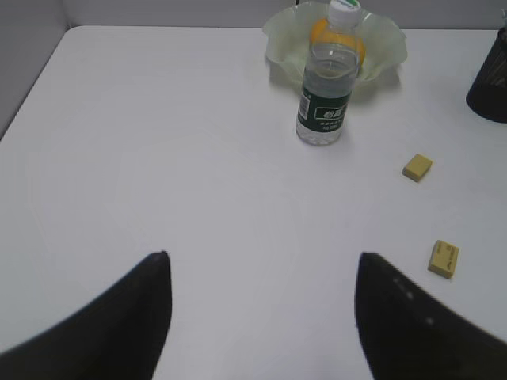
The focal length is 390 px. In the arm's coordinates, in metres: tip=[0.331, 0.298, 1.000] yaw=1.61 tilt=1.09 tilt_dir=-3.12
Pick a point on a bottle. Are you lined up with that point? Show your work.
Bottle: at (325, 95)
Going straight down, the gripper lands: below the image
Offset right in the image ≈ 0.083 m
Offset up in the image ≈ 0.306 m
Image right, in the arm's axes = (cos(yaw), sin(yaw)) = (cos(1.61), sin(1.61)) = (-0.039, 0.999)
Image up, in the arm's axes = (-sin(yaw), cos(yaw)) = (-0.999, -0.039)
Move = offset right × image right + offset up × image up = 0.083 × (-0.039, 0.999) + 0.306 × (-0.999, -0.039) = (-0.309, 0.071) m
New position = tip + move = (0.331, 0.298) + (-0.309, 0.071) = (0.022, 0.369) m
Length of the move = √((-0.309)² + 0.071²) = 0.317 m
Lined up (within 0.02 m)? 0.317 ≥ 0.02, so no
